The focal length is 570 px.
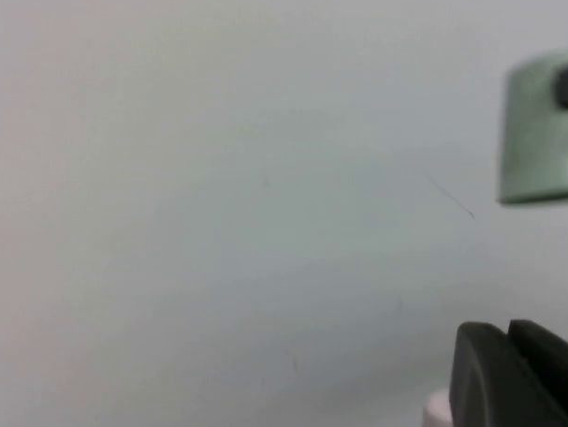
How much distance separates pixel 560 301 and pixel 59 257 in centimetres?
69.1

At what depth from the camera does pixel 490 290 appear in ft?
2.58

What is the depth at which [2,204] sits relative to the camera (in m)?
0.54

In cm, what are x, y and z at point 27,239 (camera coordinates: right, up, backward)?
(-24.8, -2.5, -55.6)

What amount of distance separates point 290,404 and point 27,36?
1.628 feet

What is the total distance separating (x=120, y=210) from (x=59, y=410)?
0.719 feet

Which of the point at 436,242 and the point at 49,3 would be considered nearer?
the point at 49,3

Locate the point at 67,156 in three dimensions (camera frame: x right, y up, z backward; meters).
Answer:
(-0.209, 0.055, -0.554)

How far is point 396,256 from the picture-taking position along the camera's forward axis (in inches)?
28.20

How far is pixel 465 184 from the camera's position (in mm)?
733

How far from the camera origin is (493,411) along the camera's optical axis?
82mm

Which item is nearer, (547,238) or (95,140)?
(95,140)

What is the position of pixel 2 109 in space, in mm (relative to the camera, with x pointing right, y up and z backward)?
(-258, 96, -526)

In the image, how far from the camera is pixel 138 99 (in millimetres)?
569

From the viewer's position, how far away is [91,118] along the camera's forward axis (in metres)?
0.56

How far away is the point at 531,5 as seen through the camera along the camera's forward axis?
2.297 feet

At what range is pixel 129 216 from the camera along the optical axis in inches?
23.13

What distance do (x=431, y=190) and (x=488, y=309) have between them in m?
0.20

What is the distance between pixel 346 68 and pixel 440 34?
0.12m

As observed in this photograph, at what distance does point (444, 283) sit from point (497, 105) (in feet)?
0.78
